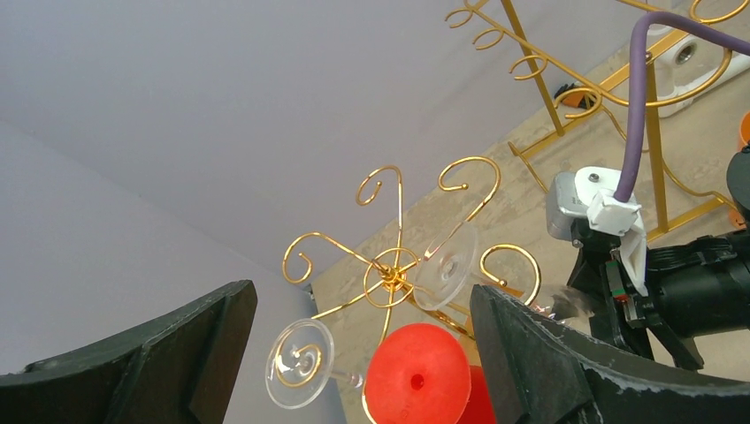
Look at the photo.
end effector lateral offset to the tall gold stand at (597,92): Right: 18 cm
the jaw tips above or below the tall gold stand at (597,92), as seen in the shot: Below
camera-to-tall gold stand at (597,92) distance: 30 cm
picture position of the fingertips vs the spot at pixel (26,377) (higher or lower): Higher
